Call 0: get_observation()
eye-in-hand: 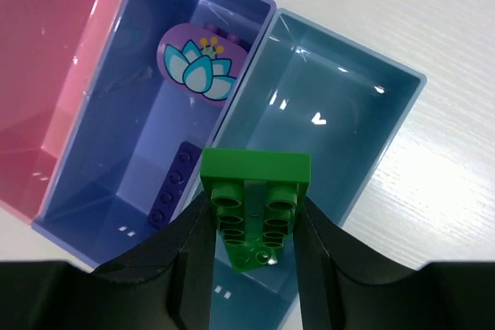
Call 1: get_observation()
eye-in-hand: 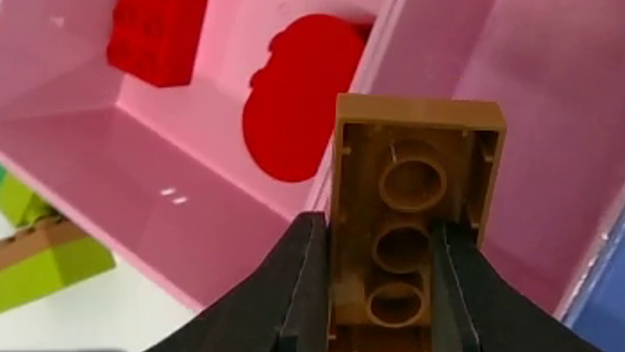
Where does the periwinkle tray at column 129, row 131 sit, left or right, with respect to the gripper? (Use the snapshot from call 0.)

left

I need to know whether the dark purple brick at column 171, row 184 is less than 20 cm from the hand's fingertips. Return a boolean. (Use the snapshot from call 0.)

True

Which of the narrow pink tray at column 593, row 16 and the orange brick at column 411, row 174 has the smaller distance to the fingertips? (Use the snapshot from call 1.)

orange brick

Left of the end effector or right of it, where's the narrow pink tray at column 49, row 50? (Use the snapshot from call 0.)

left

